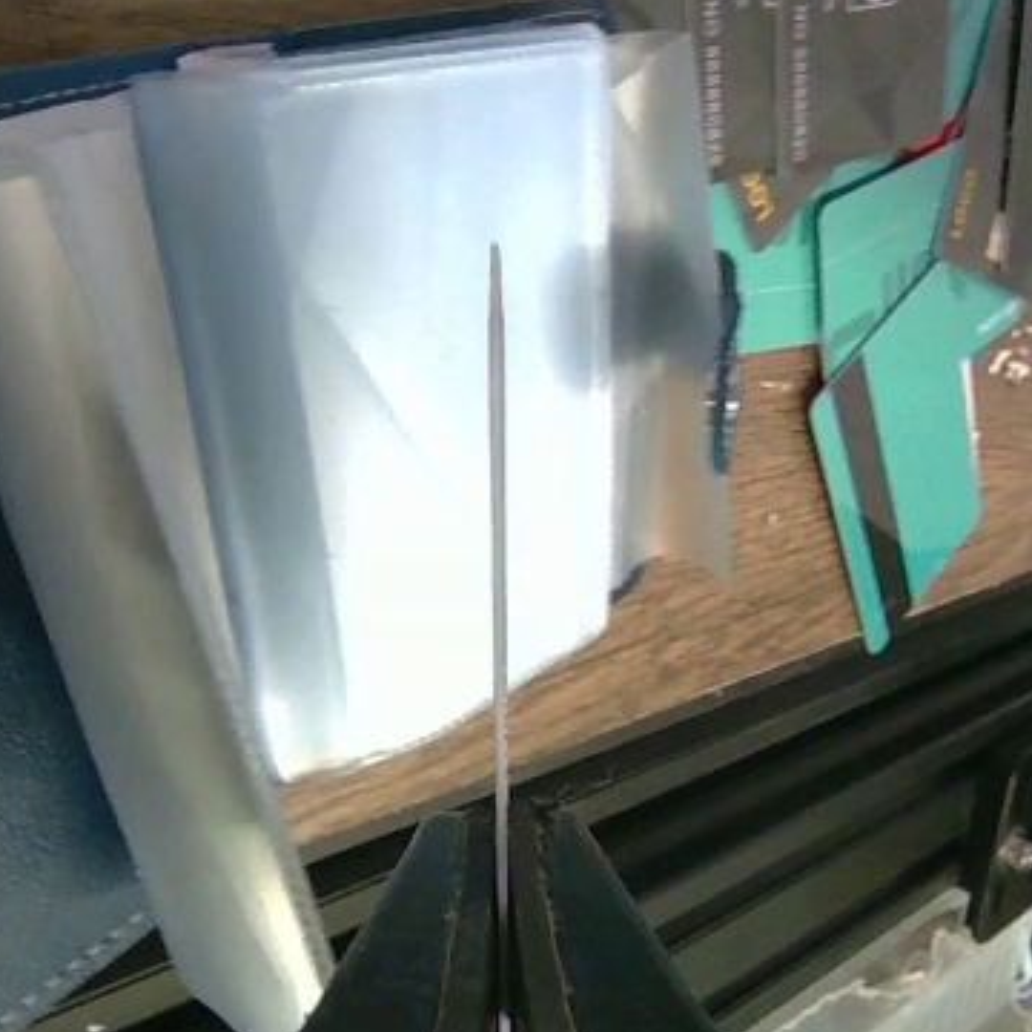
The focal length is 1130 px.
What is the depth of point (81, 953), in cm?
14.2
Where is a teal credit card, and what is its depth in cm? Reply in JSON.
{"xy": [895, 414], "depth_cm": 25.9}
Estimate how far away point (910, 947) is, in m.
0.337
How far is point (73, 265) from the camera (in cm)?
10.2
